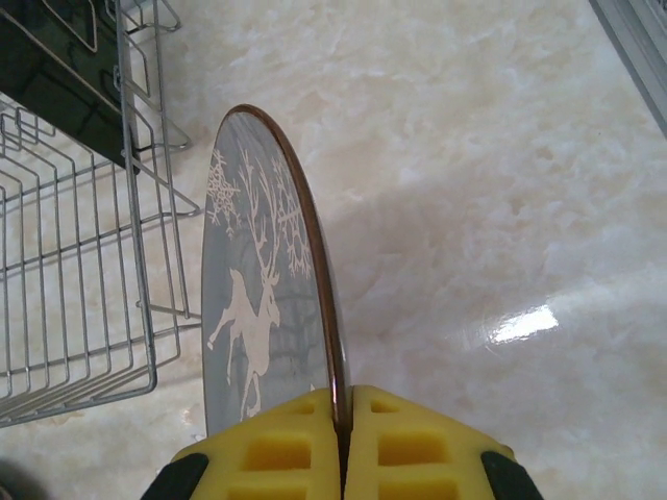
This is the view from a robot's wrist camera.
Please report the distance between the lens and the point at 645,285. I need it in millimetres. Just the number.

292

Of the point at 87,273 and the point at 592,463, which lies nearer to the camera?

point at 592,463

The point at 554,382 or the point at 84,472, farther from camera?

point at 84,472

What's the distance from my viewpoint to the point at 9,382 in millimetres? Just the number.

439

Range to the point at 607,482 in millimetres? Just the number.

278

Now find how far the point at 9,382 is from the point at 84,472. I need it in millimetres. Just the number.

138

